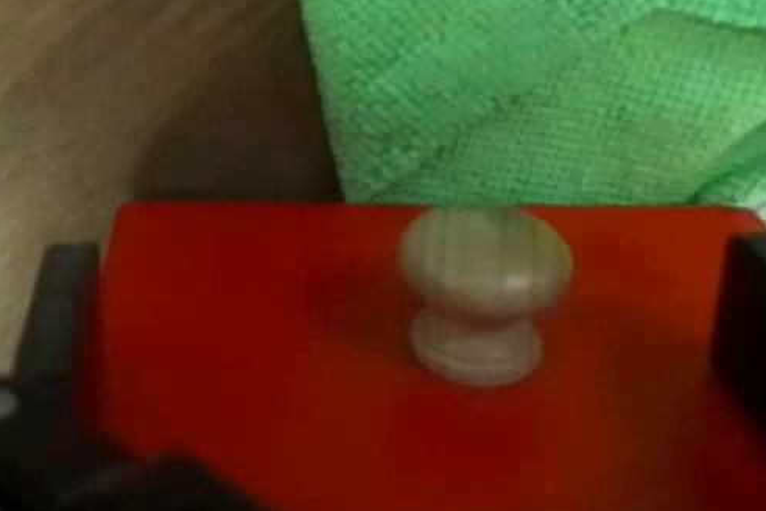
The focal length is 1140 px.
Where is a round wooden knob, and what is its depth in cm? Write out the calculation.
Position in the image: (483, 281)
Edge pixels: (485, 207), (485, 387)
Span in pixels = 387 − 207 = 180 px
Actual span ≈ 2.6 cm
Depth = focal length × actual span / span in pixels = 1140 × 2.6 / 180 = 16.5 cm
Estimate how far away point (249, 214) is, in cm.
20.0
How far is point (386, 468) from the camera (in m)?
0.145
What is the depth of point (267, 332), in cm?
17.0
